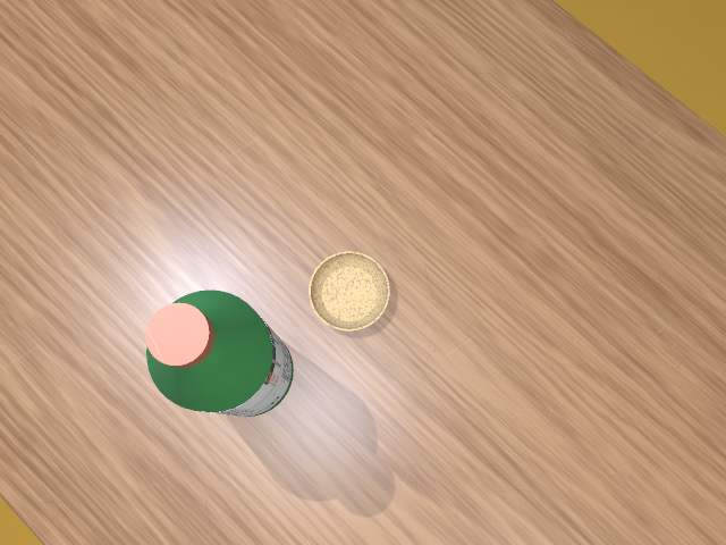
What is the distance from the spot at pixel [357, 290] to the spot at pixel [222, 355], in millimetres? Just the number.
201
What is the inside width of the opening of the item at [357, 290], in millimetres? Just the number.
60
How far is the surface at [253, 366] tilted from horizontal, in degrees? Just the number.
63
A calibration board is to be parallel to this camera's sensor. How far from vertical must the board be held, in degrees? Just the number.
77
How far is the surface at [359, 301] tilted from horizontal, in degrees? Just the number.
0
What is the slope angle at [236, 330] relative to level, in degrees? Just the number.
63
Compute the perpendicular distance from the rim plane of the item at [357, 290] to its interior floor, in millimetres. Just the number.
12
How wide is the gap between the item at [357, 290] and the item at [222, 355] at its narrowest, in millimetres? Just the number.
33
